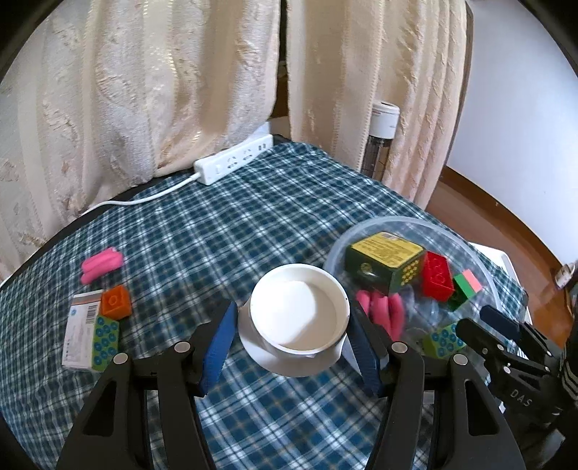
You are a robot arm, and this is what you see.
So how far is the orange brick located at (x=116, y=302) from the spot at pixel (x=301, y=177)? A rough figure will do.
about 0.35 m
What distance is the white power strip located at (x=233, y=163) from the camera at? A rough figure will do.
about 0.40 m
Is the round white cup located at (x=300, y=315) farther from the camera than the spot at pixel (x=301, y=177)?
no
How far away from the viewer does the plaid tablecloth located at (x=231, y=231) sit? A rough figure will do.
about 0.29 m
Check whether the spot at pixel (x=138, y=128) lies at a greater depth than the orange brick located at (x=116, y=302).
yes
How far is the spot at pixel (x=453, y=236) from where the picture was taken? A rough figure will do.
about 0.24 m
